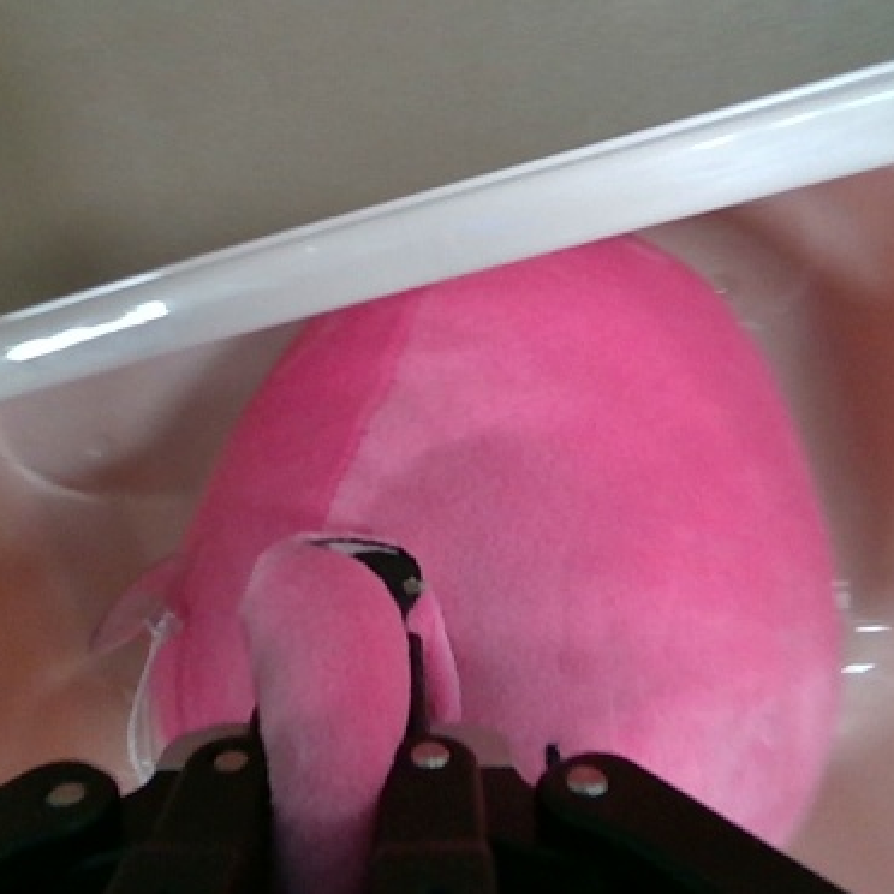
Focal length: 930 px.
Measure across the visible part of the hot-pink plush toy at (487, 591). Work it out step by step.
Real size ≈ 14.4 cm
Opposite edges: (146, 677), (815, 510)
Size in the image = sqrt((815 - 146)^2 + (677 - 510)^2) = 690 px
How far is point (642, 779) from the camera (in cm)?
11.1
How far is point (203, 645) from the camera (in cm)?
15.8
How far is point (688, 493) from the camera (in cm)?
18.3
